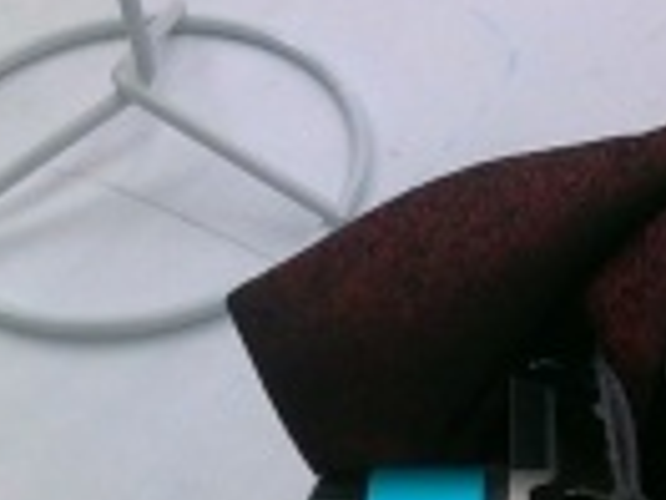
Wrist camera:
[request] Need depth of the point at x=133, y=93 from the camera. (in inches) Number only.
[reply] 12.8
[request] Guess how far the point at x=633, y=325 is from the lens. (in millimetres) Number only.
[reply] 89
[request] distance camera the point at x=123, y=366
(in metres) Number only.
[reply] 0.297
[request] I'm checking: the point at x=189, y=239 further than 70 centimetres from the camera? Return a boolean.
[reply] false
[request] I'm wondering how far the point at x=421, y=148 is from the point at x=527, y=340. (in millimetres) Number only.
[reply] 253
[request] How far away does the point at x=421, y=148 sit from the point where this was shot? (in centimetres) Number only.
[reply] 34.2
